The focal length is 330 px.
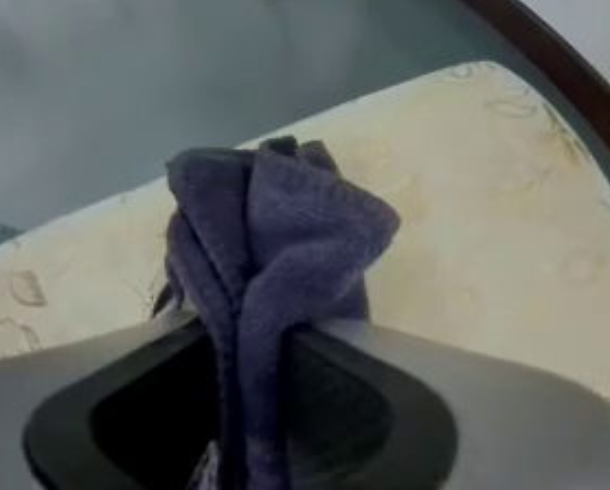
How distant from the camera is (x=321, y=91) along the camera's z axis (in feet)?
2.11

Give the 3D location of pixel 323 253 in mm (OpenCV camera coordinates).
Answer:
(6, 3, 103)

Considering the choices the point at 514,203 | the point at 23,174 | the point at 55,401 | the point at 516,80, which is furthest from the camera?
the point at 23,174

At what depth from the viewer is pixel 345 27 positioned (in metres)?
0.68

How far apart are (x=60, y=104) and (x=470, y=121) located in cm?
92.4

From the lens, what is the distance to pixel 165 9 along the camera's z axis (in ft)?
2.33

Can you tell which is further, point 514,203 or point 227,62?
point 227,62

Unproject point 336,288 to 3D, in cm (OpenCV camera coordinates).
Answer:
(1.0, 1.3, 10.4)

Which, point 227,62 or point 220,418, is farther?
point 227,62

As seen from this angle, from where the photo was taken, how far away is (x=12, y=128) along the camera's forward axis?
0.64m

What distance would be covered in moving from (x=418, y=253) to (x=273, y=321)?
6.3 cm

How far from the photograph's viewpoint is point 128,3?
722 millimetres

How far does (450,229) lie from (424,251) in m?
0.01

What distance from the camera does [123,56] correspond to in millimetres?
679

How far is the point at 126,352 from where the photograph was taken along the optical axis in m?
0.08

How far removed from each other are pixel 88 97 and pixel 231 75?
1.266 feet

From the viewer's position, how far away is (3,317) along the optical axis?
0.406 feet

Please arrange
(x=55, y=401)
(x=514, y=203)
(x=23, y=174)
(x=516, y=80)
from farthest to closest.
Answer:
(x=23, y=174) → (x=516, y=80) → (x=514, y=203) → (x=55, y=401)

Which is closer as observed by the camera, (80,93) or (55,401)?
(55,401)

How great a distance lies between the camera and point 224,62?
66.5 cm

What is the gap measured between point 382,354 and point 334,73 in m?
0.69

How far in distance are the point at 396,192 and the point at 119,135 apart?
27.70 inches

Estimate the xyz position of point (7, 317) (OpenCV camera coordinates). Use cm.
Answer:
(-13.7, 4.5, 12.4)
